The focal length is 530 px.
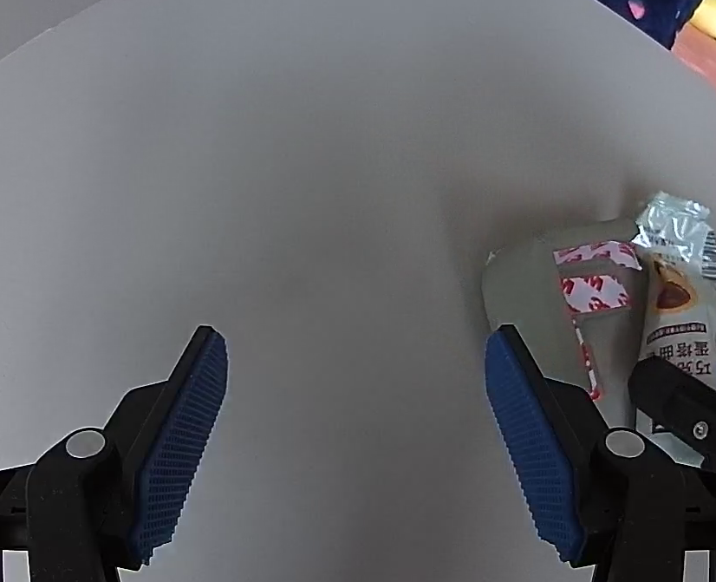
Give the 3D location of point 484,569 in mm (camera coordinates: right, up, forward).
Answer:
(38, -85, 143)

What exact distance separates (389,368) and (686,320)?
3.98 inches

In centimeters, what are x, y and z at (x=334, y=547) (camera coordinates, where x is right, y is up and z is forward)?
(-0.7, -7.2, 13.7)

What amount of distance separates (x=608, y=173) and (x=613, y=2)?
0.302 meters

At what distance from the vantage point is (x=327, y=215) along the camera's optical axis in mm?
185

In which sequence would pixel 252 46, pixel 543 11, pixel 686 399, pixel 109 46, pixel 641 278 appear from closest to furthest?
1. pixel 686 399
2. pixel 641 278
3. pixel 109 46
4. pixel 252 46
5. pixel 543 11

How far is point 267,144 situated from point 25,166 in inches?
3.61

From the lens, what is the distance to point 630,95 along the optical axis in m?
0.282

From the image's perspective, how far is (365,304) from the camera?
17.4 centimetres

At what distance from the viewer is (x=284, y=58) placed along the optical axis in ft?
0.710

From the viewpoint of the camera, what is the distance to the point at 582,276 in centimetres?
16.2

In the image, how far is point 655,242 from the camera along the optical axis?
0.175 m

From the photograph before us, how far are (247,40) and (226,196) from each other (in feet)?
0.290

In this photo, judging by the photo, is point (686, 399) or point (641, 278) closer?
point (686, 399)

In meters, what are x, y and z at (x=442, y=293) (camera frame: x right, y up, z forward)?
(0.029, -0.001, 0.184)

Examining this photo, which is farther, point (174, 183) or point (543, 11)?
point (543, 11)

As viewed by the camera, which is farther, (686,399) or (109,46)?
(109,46)

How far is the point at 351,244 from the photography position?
0.183 m

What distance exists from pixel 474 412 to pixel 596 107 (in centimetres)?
19.6

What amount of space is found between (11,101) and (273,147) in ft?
0.360

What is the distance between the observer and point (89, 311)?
14.7 centimetres

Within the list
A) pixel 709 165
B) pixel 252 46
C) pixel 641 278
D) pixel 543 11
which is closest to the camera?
pixel 641 278

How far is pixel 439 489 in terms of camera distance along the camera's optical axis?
15.2 centimetres
